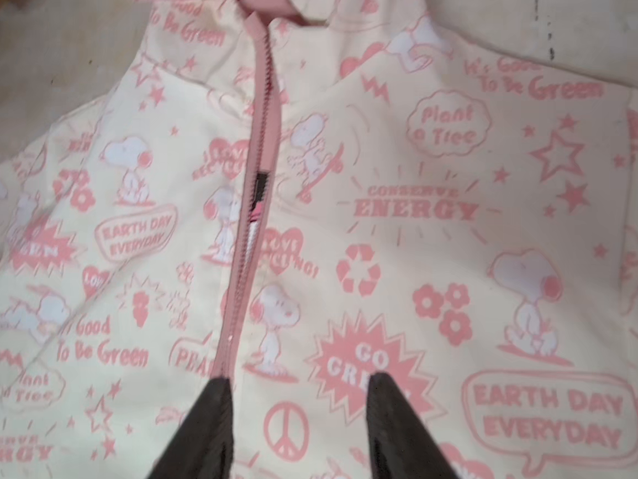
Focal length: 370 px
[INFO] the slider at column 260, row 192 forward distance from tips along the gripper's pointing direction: 18 cm
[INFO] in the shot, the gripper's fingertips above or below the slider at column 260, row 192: below
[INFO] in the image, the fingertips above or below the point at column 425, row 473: above
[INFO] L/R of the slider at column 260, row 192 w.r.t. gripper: left
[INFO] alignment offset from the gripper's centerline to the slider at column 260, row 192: 3 cm left, then 3 cm down
